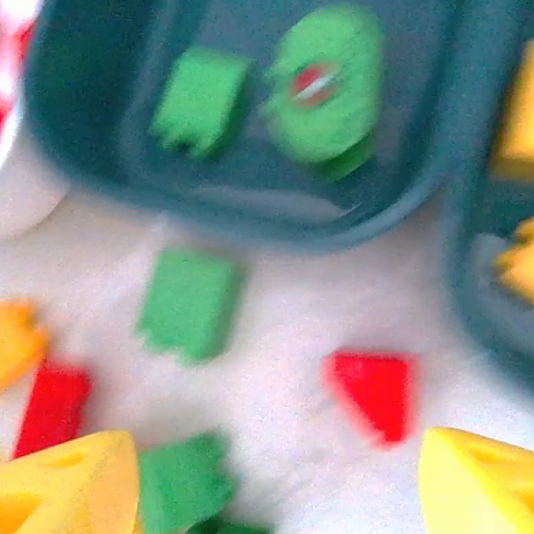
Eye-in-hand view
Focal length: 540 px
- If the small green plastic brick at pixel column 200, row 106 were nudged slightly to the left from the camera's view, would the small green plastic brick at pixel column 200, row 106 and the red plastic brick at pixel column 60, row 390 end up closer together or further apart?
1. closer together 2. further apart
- 1.
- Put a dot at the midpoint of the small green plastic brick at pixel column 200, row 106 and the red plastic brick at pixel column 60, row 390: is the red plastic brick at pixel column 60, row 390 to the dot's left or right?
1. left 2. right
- 1.
